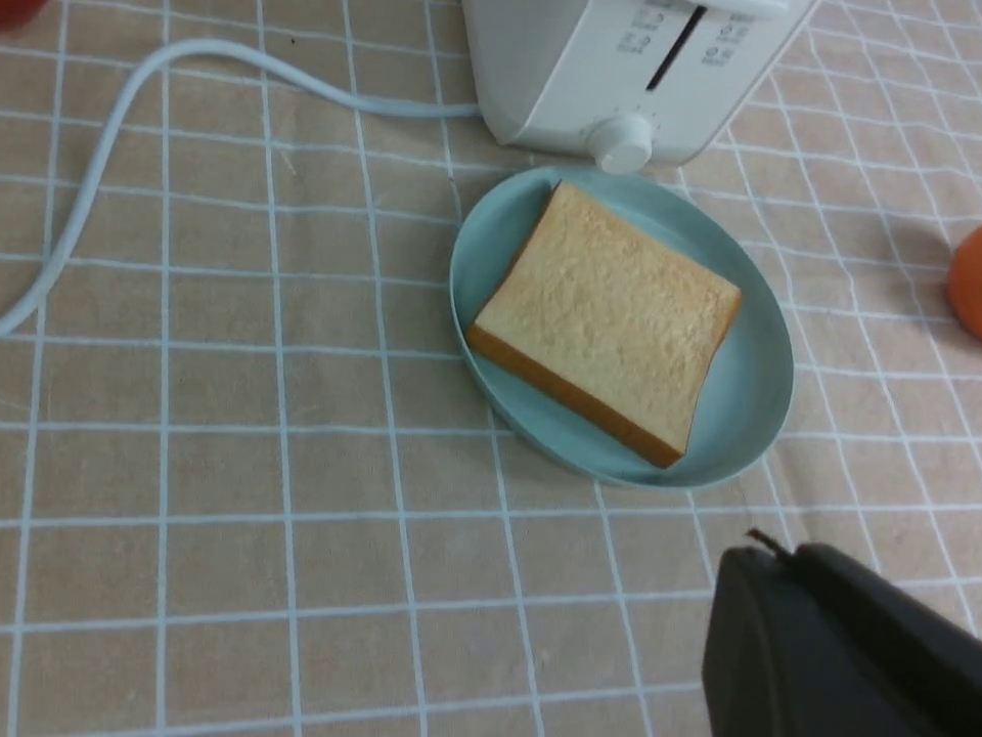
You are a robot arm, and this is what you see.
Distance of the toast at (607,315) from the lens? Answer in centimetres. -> 42.4
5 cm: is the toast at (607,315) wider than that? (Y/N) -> Y
